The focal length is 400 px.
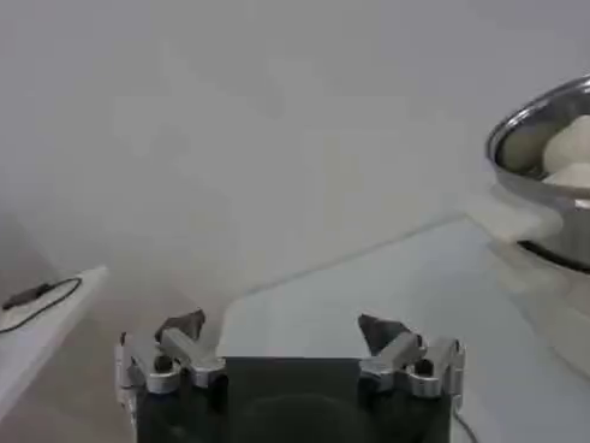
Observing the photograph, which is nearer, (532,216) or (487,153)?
(532,216)

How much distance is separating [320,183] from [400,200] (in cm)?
14.9

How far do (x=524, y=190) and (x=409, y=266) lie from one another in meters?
0.36

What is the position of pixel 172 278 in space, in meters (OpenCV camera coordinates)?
(-0.253, 0.118, 0.799)

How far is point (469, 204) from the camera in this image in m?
0.38

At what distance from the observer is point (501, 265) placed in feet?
1.29

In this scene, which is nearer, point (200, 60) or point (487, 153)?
point (487, 153)

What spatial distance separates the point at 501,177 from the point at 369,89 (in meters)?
0.35

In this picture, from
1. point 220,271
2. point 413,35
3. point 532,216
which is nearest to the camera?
point 532,216

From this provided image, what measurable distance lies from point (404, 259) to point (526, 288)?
0.34 meters

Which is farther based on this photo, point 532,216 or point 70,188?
point 70,188

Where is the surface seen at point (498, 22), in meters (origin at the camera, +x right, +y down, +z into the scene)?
(0.304, -0.299, 0.619)

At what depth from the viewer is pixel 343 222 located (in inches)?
29.57

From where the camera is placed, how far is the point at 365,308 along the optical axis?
2.054ft

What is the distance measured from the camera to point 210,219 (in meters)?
0.75

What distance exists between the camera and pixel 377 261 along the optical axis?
724 mm

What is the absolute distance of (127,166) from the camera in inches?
27.95

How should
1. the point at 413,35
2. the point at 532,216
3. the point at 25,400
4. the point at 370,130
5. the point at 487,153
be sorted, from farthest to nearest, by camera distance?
1. the point at 25,400
2. the point at 370,130
3. the point at 413,35
4. the point at 487,153
5. the point at 532,216

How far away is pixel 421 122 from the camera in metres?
0.68

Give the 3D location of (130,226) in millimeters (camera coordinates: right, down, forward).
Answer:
(-324, 11, 756)

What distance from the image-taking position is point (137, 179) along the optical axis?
0.72 metres

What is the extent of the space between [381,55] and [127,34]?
410 millimetres

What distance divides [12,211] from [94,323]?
29.1 centimetres
